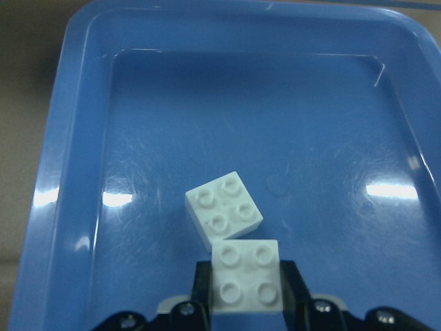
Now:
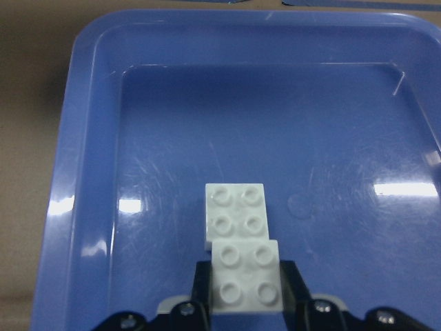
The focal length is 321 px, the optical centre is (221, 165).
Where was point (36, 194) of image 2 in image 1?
[27, 166]
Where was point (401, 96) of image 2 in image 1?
[381, 88]
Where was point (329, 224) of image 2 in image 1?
[305, 202]
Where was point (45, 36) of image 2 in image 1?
[40, 19]
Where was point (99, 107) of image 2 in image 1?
[90, 85]
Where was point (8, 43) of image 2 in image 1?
[4, 24]
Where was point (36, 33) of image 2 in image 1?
[31, 16]
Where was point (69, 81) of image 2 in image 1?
[61, 59]
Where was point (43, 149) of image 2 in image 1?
[34, 124]
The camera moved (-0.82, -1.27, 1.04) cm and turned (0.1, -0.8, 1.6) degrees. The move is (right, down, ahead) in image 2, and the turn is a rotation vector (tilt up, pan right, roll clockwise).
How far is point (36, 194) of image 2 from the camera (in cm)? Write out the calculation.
In image 1: (27, 166)
Lens distortion: small
With the camera's turn undone = (27, 166) rotated by (-0.1, 0.8, -1.6) degrees = (33, 172)
Disparity in y = 172 − 194 = -22 px
Pixels from centre = 172 − 165 = 7 px
Depth = (focal length × move down − pixels from centre × move ahead) / disparity = (321 × (-1.27) − 7 × 1.04) / (-22) = (-407.67 − 7.28) / (-22) = -414.95 / (-22) = 18.9 cm
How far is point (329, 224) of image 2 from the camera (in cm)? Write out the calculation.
In image 1: (305, 202)
Lens distortion: small
With the camera's turn undone = (305, 202) rotated by (-0.1, 0.8, -1.6) degrees = (311, 200)
Disparity in y = 200 − 224 = -24 px
Pixels from centre = 200 − 165 = 35 px
Depth = (focal length × move down − pixels from centre × move ahead) / disparity = (321 × (-1.27) − 35 × 1.04) / (-24) = (-407.67 − 36.4) / (-24) = -444.07 / (-24) = 18.5 cm
